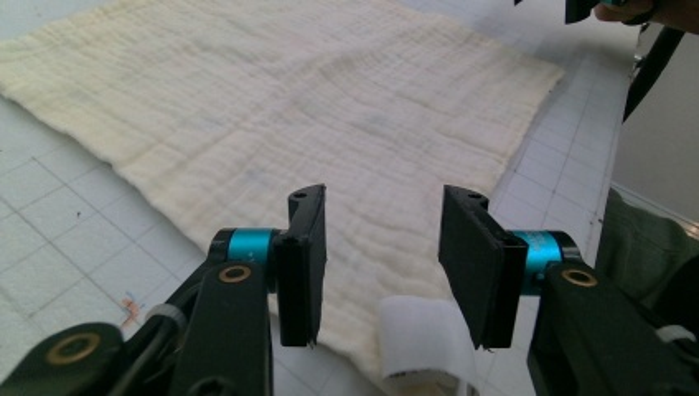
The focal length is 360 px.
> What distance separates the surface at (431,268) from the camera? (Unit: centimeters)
15.9 centimeters
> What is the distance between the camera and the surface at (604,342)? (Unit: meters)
0.052 meters
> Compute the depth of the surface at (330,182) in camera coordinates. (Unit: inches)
7.2 inches
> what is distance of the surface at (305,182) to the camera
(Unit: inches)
7.1 inches
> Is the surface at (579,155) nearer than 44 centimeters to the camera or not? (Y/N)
Y
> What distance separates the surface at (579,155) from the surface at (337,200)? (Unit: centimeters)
16.4 centimeters
